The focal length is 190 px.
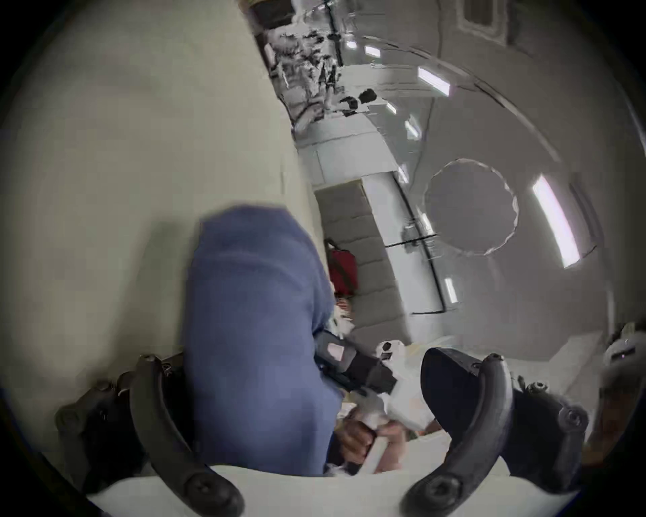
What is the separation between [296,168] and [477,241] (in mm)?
1433

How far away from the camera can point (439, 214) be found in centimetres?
137.0

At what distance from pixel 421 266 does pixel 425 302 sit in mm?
1182

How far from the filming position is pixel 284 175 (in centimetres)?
40.8

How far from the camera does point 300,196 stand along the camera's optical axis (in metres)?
0.617

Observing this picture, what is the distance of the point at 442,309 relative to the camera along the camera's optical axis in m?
5.236

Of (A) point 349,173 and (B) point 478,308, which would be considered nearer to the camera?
(A) point 349,173

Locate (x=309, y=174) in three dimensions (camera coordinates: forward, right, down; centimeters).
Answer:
(284.6, -22.5, -135.3)

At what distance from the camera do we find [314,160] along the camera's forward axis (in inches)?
114.89

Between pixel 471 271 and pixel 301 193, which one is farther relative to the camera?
pixel 471 271

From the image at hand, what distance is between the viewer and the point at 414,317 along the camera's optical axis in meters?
5.372

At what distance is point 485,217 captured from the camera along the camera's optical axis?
1.169m

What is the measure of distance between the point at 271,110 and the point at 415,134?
863.2cm

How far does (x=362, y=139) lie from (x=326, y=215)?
2633mm

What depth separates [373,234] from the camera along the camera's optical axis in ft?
3.614

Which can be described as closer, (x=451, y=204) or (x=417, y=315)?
(x=451, y=204)

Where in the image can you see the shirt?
(251, 332)

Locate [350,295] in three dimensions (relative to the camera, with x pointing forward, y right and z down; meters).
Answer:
(0.927, 0.134, 0.177)
